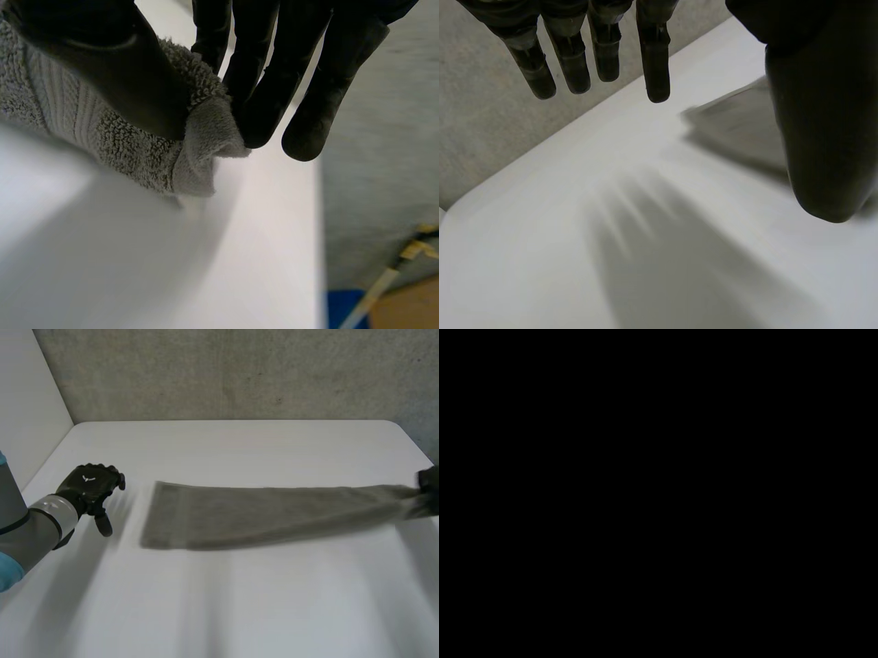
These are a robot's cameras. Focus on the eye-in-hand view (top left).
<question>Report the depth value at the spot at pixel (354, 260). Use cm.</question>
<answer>83.9 cm</answer>
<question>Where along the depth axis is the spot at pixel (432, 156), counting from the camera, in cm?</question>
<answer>59.4 cm</answer>
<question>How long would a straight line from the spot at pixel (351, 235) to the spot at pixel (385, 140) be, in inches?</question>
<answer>12.6 in</answer>
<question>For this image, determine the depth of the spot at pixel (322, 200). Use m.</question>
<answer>0.752 m</answer>
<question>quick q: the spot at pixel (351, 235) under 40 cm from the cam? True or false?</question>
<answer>false</answer>
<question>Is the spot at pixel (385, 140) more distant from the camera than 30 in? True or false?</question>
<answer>false</answer>
